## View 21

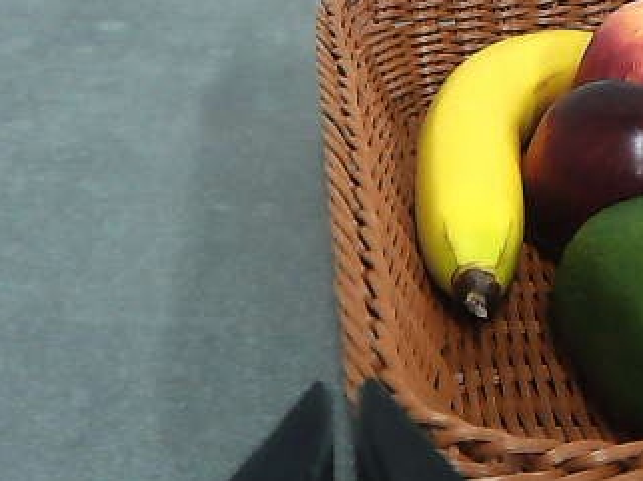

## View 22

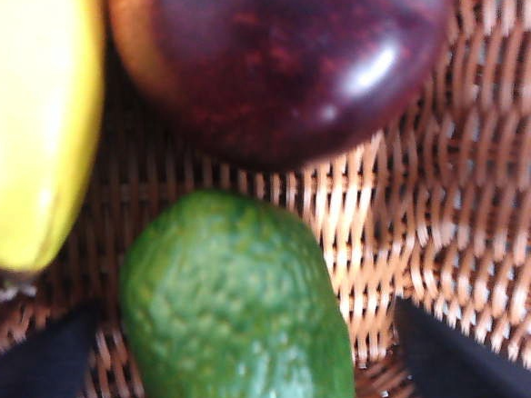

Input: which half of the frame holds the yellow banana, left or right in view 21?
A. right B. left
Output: A
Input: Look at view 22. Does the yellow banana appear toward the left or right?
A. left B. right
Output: A
